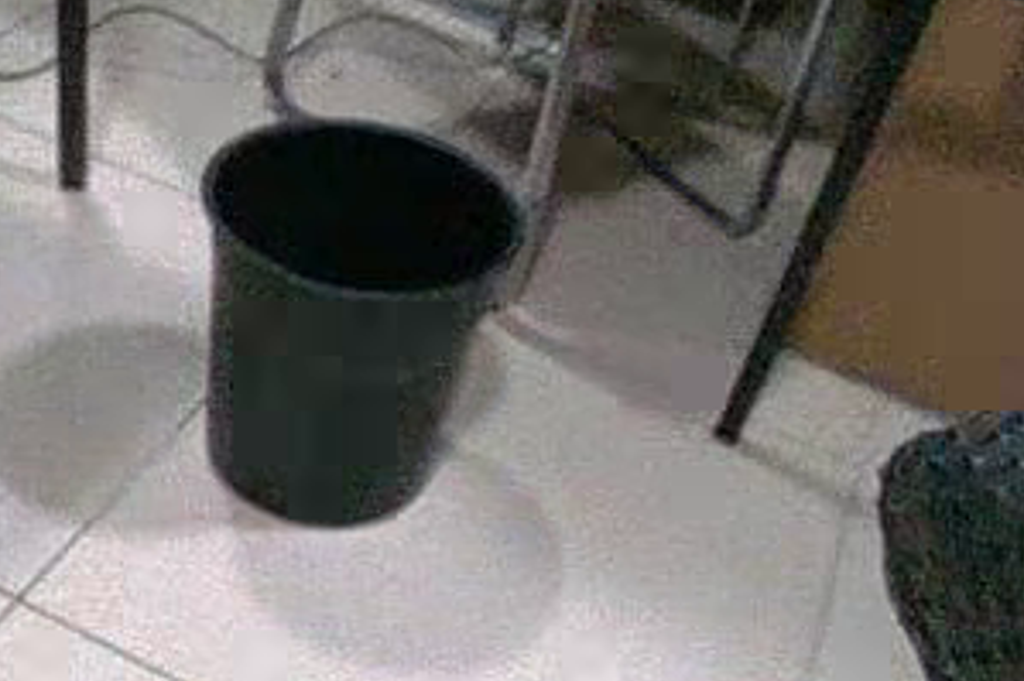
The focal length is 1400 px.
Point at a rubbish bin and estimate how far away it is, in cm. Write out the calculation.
Location: (361, 364)
Endpoints: (214, 326), (477, 319)
Apparent span = sqrt((477 - 214)^2 + (326 - 319)^2) = 263 px
Actual span ≈ 19.9 cm
Depth = focal length * actual span / apparent span = 1400 * 19.9 / 263 = 105.9 cm
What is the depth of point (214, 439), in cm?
113.9
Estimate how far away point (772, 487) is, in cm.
119.6
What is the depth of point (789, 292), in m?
1.18
